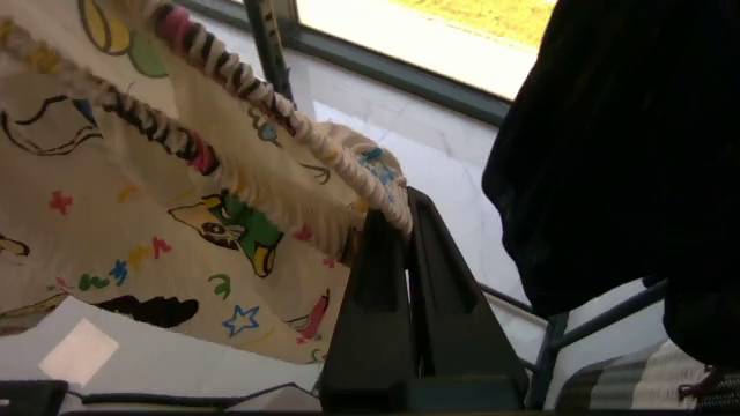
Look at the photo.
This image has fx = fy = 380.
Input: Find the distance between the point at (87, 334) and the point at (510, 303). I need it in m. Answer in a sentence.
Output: A straight line from the point at (87, 334) to the point at (510, 303) would be 1.101 metres long.
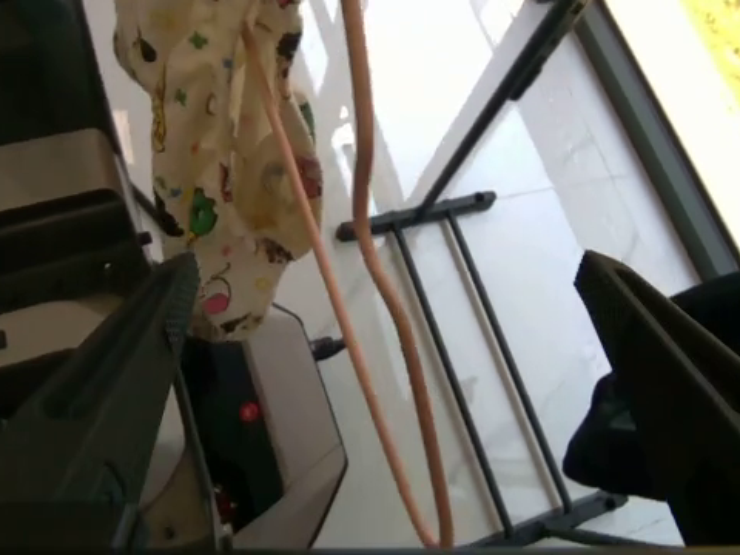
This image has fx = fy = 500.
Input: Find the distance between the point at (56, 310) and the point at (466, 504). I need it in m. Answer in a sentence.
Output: A straight line from the point at (56, 310) to the point at (466, 504) would be 0.904 metres long.
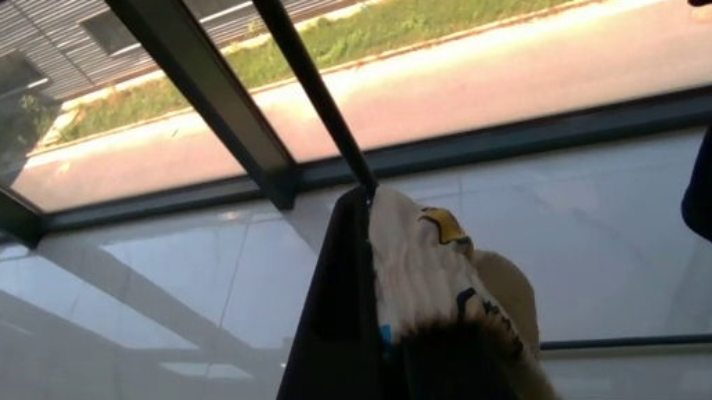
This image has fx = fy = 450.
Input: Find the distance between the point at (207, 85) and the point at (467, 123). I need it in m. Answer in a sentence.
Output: A straight line from the point at (207, 85) to the point at (467, 123) would be 0.689 metres long.
